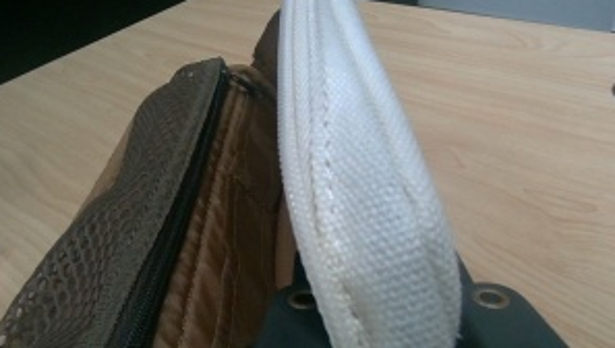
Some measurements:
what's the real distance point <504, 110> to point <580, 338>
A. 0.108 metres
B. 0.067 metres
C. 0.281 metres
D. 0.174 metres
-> D
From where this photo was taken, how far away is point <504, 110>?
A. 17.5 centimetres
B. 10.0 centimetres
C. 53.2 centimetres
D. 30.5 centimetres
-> D
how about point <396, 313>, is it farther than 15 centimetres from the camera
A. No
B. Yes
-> A
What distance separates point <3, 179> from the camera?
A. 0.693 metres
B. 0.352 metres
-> B
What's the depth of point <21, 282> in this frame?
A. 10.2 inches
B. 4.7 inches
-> A
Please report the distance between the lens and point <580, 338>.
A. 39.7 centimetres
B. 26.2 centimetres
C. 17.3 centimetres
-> C
